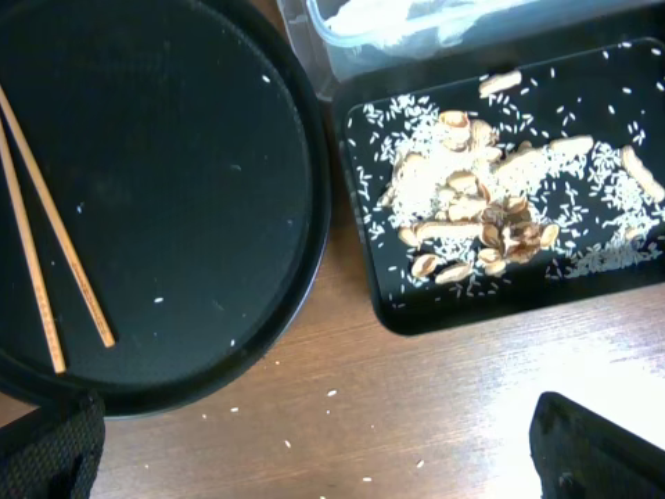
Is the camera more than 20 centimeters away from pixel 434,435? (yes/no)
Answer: Yes
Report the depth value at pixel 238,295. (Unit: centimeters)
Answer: Its depth is about 35.8 centimeters.
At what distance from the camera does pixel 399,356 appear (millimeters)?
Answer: Estimated at 363 millimeters.
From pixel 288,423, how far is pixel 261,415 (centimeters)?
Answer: Looks like 2.4 centimeters.
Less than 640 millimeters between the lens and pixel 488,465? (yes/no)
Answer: Yes
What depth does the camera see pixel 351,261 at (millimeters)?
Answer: Close to 360 millimeters.
